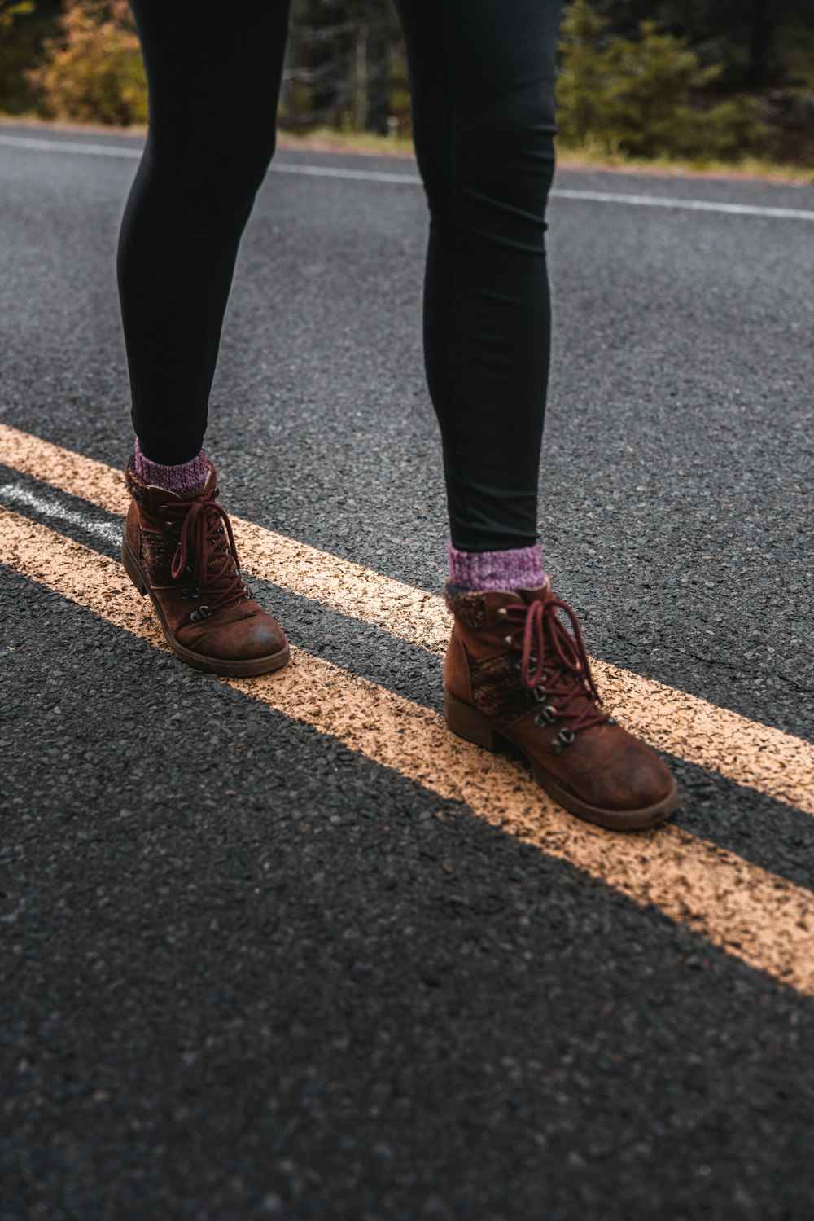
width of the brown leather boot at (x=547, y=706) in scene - 0.11 metres
